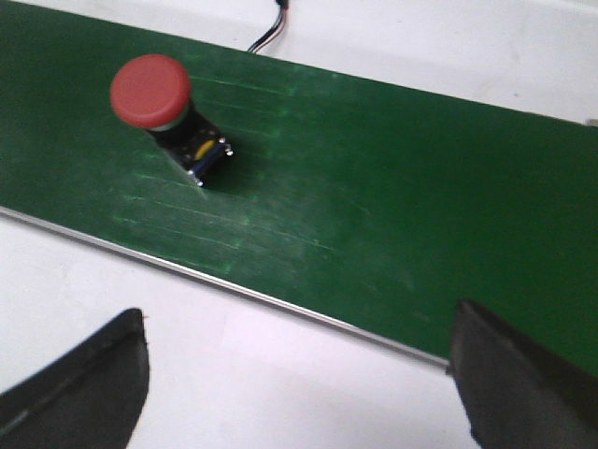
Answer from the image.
Is the red button's width under 5 centimetres? True or false?
Answer: True
